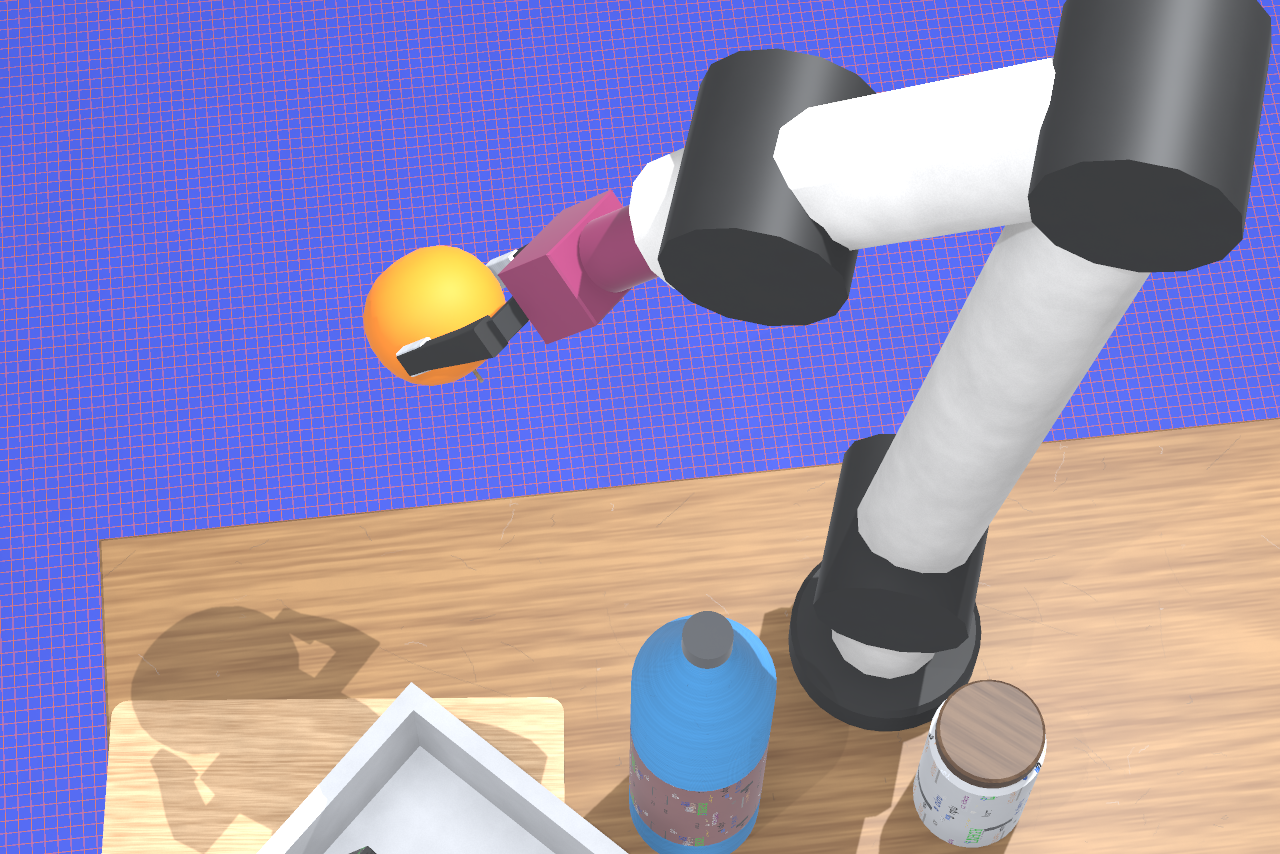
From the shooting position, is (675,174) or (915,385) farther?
(915,385)

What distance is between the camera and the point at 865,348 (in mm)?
2855

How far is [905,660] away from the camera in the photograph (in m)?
1.95

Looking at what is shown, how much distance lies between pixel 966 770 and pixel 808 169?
0.53m

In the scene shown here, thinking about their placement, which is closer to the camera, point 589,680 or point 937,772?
point 937,772

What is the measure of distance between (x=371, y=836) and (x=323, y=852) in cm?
3.4

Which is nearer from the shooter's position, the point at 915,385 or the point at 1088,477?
the point at 1088,477

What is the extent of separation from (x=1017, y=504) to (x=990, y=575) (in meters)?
0.06

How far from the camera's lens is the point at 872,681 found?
1971 mm

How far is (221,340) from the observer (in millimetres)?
2852

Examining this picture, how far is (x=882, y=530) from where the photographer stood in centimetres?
177.7

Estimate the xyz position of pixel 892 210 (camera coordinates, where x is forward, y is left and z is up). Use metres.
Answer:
(1.427, -0.124, 0.106)

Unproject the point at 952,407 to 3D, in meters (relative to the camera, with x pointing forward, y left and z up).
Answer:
(1.606, -0.172, 0.011)

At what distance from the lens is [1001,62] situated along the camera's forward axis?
3.00 m

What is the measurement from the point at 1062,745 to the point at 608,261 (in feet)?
1.96

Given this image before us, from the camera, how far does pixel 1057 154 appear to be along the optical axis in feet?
4.33

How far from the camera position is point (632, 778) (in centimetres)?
188.8

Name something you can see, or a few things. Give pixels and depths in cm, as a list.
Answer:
- jar (979, 763): 184.1 cm
